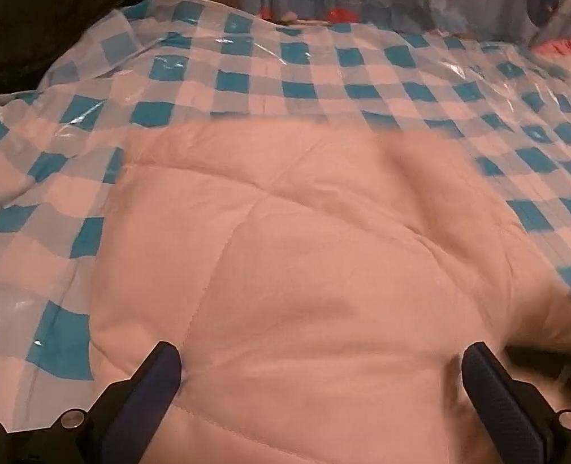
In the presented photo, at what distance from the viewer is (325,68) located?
1.956 feet

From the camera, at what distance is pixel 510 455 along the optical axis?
2.45 inches

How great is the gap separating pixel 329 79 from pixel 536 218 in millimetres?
422

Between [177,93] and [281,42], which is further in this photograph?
[281,42]

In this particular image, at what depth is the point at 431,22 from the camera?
2.575 ft

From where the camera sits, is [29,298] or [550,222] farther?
[550,222]

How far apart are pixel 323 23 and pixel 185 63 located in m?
0.558

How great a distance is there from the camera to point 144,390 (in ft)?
0.278

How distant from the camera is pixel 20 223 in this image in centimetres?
25.1

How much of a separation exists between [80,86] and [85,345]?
0.405 metres

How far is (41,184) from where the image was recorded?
0.309 meters

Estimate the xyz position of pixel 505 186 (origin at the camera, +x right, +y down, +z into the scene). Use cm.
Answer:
(27.5, -6.0, 37.4)

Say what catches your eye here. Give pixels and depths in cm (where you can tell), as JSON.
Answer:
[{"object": "large pale pink quilted garment", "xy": [301, 276]}, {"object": "black garment", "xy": [68, 4], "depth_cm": 45.5}]

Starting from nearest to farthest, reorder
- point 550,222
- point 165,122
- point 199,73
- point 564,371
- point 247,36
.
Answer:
1. point 564,371
2. point 550,222
3. point 165,122
4. point 199,73
5. point 247,36

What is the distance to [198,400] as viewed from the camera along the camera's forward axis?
4.28 inches

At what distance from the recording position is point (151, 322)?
126mm

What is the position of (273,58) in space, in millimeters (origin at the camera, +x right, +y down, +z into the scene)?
(-28, -318, 584)

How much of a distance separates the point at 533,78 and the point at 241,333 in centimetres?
87.0
